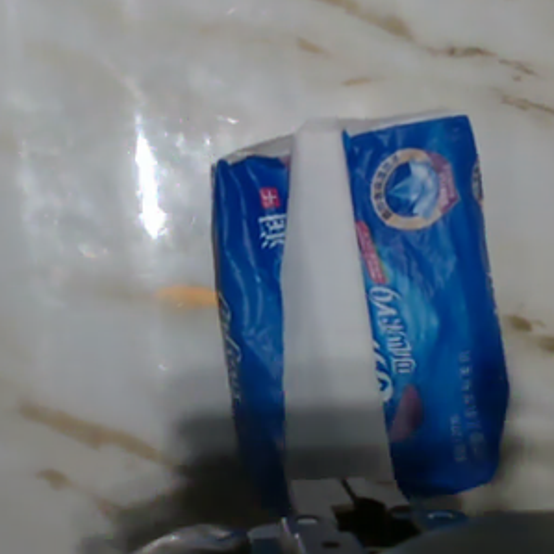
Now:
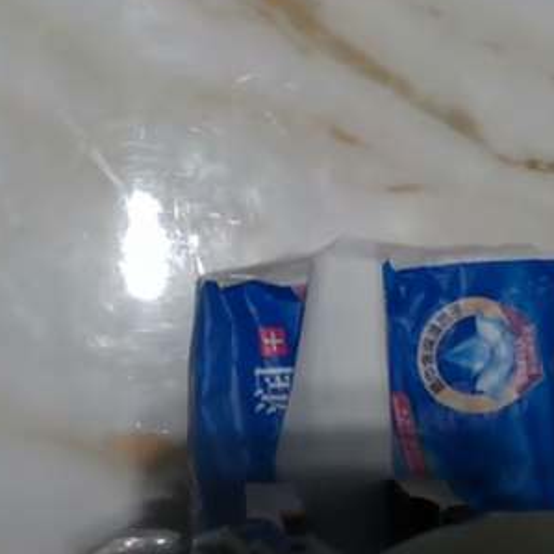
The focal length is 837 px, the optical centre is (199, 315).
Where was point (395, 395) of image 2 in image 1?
[358, 224]
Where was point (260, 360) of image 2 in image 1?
[262, 211]
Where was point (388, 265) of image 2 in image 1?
[345, 133]
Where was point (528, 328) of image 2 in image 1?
[447, 166]
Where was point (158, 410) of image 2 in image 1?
[192, 265]
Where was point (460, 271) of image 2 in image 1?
[396, 131]
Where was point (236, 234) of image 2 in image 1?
[235, 130]
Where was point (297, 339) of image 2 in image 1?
[286, 194]
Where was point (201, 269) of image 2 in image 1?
[213, 159]
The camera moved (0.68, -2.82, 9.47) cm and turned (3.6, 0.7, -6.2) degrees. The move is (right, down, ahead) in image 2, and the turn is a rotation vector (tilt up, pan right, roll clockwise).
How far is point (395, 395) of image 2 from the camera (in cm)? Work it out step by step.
Match in image 1: (358, 224)
Lens distortion: small
Without the rotation = (358, 224) rotated by (-3.6, -0.7, 6.2) degrees = (353, 294)
Disparity in y = 294 - 395 = -101 px
Pixels from centre = 294 - 315 = -21 px
Depth = (focal length × move down - pixels from centre × move ahead) / disparity = (837 × (-2.82) - (-21) × 9.47) / (-101) = (-2360.34 - (-198.87)) / (-101) = -2161.47 / (-101) = 21.4 cm
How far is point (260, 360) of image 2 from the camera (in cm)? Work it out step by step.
Match in image 1: (262, 211)
Lens distortion: small
Without the rotation = (262, 211) rotated by (-3.6, -0.7, 6.2) degrees = (259, 271)
Disparity in y = 271 - 360 = -89 px
Pixels from centre = 271 - 315 = -44 px
Depth = (focal length × move down - pixels from centre × move ahead) / disparity = (837 × (-2.82) - (-44) × 9.47) / (-89) = (-2360.34 - (-416.68)) / (-89) = -1943.66 / (-89) = 21.8 cm
